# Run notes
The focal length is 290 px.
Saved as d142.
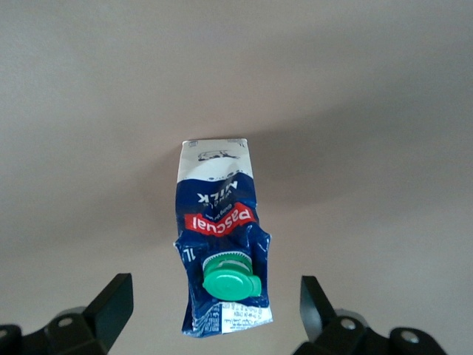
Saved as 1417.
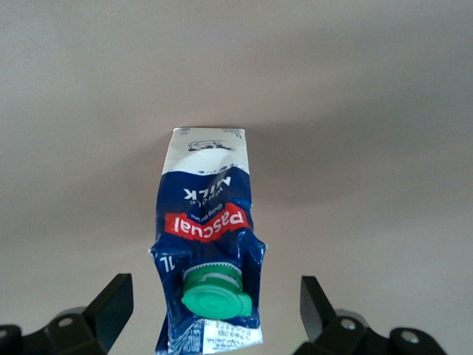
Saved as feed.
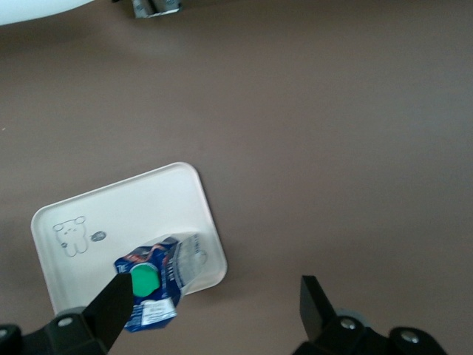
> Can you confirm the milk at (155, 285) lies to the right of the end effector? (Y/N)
N
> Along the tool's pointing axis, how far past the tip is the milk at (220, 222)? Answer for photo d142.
~3.9 centimetres
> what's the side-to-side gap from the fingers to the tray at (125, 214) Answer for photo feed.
Left by 18.7 centimetres
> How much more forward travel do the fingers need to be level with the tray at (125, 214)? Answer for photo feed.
~34.7 centimetres
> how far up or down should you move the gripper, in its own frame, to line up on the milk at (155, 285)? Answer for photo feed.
Down by 8.0 centimetres
